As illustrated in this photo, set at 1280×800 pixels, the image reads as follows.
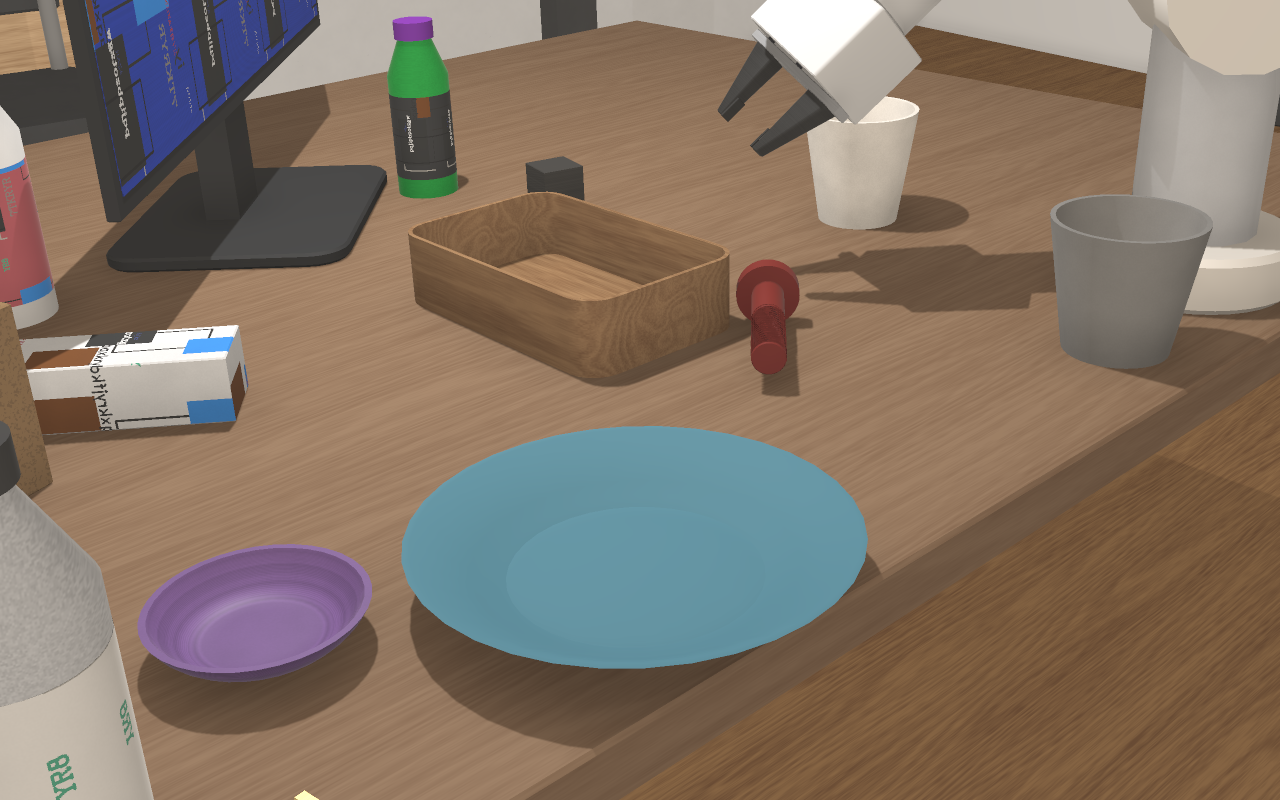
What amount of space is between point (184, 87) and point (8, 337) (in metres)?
0.285

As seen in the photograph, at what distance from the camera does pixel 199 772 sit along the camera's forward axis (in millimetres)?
501

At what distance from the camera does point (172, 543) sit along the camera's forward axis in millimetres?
645

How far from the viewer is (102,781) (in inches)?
16.06

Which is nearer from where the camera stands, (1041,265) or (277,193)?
(1041,265)

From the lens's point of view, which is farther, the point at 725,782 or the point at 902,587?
the point at 725,782

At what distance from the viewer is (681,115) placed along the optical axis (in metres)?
1.319

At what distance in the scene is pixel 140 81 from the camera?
2.669ft

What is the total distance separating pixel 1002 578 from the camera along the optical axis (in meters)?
1.734

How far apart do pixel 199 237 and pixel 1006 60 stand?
3.711 meters

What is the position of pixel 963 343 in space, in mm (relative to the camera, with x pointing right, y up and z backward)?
(188, 33, -822)

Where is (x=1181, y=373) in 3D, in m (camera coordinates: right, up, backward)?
(0.297, 0.015, -0.776)

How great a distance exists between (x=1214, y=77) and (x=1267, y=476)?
1.281 m

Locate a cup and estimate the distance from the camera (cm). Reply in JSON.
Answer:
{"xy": [863, 165], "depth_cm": 98.3}

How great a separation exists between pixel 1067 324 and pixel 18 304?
63.3 cm

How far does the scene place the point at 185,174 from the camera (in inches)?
46.89

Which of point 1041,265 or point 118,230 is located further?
point 118,230

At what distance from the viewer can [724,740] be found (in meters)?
1.474
